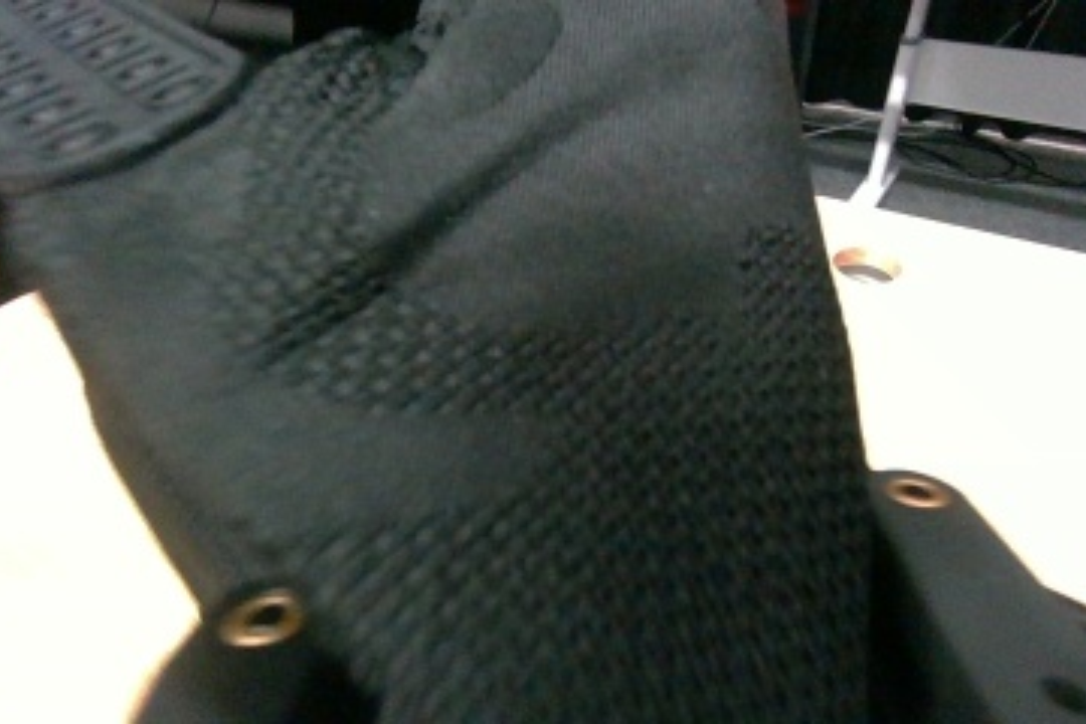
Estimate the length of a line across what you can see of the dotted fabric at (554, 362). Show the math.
True span ≈ 9.0 cm
Opposite edges: (79, 362), (849, 362)
Span in pixels = 849 - 79 = 770 px
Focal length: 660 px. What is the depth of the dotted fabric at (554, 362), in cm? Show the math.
Distance from the camera = focal length × true span / span in pixels = 660 × 9.0 / 770 = 7.7 cm
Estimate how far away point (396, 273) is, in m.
0.074
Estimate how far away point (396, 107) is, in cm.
8.3
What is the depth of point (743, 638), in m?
0.066
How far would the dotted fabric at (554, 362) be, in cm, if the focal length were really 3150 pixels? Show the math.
Distance from the camera = focal length × true span / span in pixels = 3150 × 9.0 / 770 = 36.8 cm
